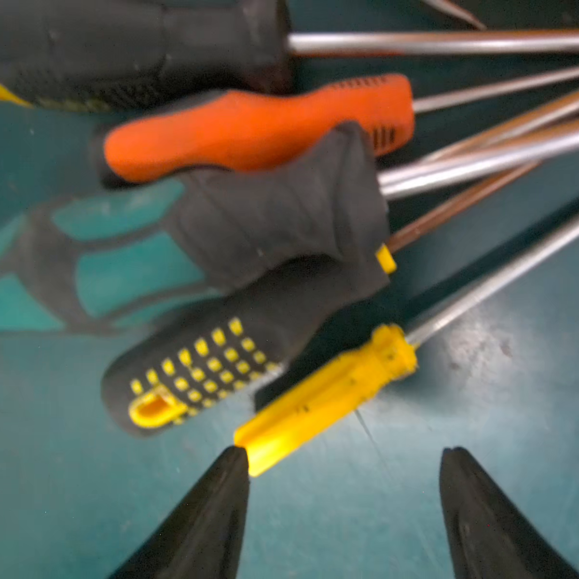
<question>distance left right from fingers to the long screwdriver seen at (348, 380) (centimetres)? Just the number. Use signs: + is right.</question>
<answer>+0.5</answer>
<question>How far ahead of your fingertips is the long screwdriver seen at (348, 380), counting only the way the gripper faces (centimetres)? Just the number.</question>
<answer>1.4</answer>
<question>To point my fingers straight at the long screwdriver seen at (348, 380), up or down in my image?</question>
<answer>up</answer>
